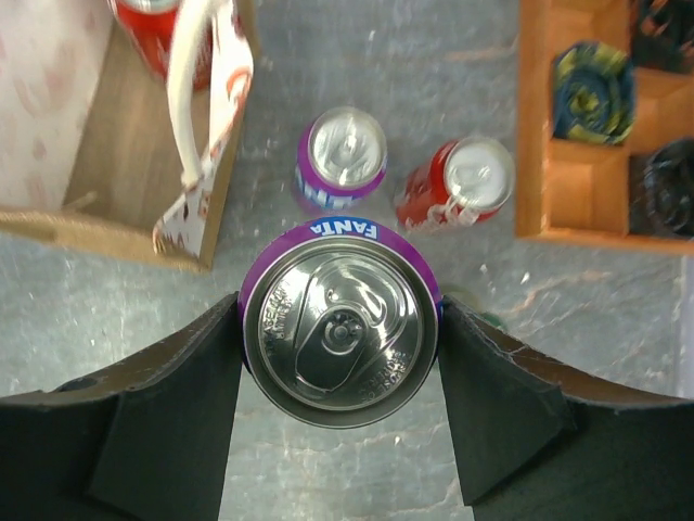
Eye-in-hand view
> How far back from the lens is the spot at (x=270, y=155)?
39.1 centimeters
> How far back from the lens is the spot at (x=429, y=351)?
12.3 centimeters
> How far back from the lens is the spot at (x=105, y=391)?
6.9 centimeters
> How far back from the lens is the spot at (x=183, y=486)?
8.6 centimeters
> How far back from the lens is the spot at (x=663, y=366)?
45.5 centimeters
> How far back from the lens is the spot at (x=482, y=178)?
30.5 centimeters
